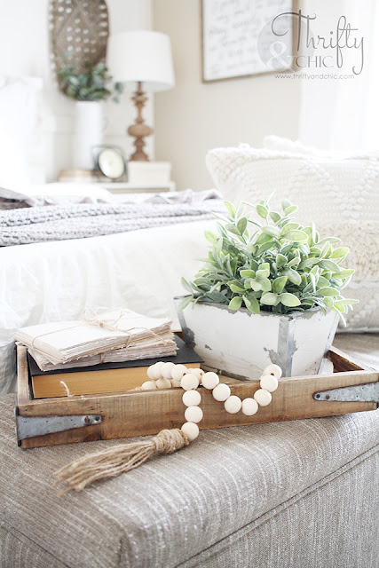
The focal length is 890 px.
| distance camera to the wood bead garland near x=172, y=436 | 4 ft. |
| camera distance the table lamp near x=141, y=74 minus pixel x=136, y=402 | 8 ft. |
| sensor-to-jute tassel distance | 4 ft. |
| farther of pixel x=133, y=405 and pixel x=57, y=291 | Pixel x=57, y=291. |
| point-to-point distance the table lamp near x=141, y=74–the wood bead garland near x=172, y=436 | 8 ft. |
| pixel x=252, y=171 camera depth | 6 ft. |
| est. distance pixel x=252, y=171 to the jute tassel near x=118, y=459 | 3 ft. |
